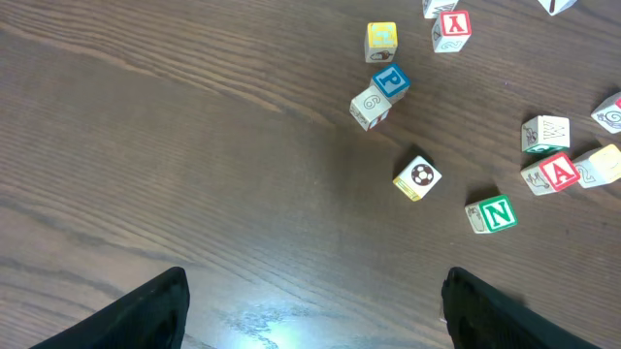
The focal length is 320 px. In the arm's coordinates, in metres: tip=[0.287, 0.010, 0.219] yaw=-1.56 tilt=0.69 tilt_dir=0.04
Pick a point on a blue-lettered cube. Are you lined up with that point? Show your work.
Blue-lettered cube: at (389, 80)
Spot straight below the gripper: (315, 260)
Gap right in the picture ~ 0.074 m
Gap up in the picture ~ 0.179 m
Picture right, in the arm's axes = (cos(yaw), sin(yaw)) = (cos(-1.56), sin(-1.56)) = (0.011, -1.000)
Picture up, in the arm's axes = (-sin(yaw), cos(yaw)) = (1.000, 0.011)
Move = gap right * picture right + gap up * picture up = 0.074 * (0.011, -1.000) + 0.179 * (1.000, 0.011) = (0.180, -0.072) m
Target = tip + move = (0.287, 0.010) + (0.180, -0.072) = (0.467, -0.062) m
Length of the move = sqrt(0.180**2 + (-0.072)**2) = 0.194 m
Lined up (within 0.02 m)? 0.194 >= 0.02, so no
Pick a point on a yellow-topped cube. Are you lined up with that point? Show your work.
Yellow-topped cube: at (380, 42)
Spot straight below the gripper: (315, 260)
Gap right in the picture ~ 0.066 m
Gap up in the picture ~ 0.224 m
Picture right, in the arm's axes = (cos(yaw), sin(yaw)) = (cos(-1.56), sin(-1.56)) = (0.011, -1.000)
Picture up, in the arm's axes = (-sin(yaw), cos(yaw)) = (1.000, 0.011)
Move = gap right * picture right + gap up * picture up = 0.066 * (0.011, -1.000) + 0.224 * (1.000, 0.011) = (0.225, -0.064) m
Target = tip + move = (0.287, 0.010) + (0.225, -0.064) = (0.512, -0.054) m
Length of the move = sqrt(0.225**2 + (-0.064)**2) = 0.234 m
Lined up (within 0.02 m)? 0.234 >= 0.02, so no
